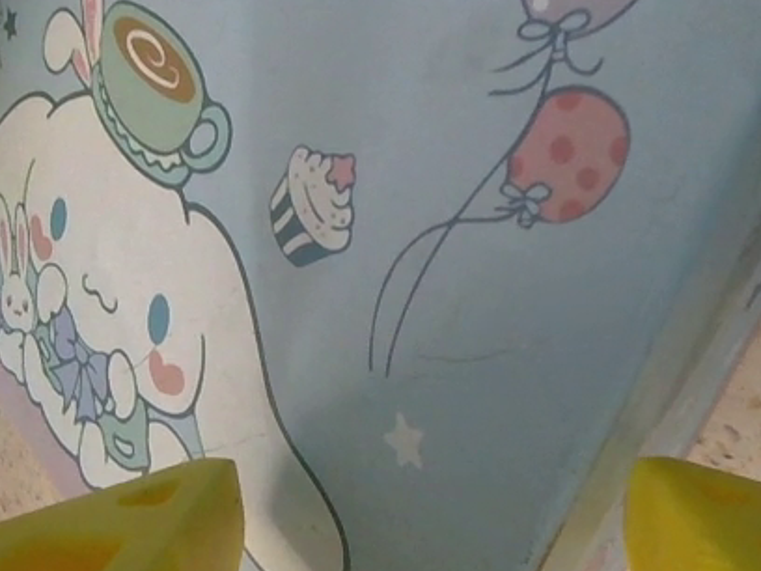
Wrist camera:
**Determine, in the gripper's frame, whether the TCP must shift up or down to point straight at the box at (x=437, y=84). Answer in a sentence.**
In the gripper frame, pointing straight at the box at (x=437, y=84) requires the gripper to move up.

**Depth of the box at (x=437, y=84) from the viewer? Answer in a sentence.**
The distance from the camera to the box at (x=437, y=84) is 7.8 cm.

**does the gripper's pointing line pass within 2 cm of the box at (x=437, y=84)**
Nope.

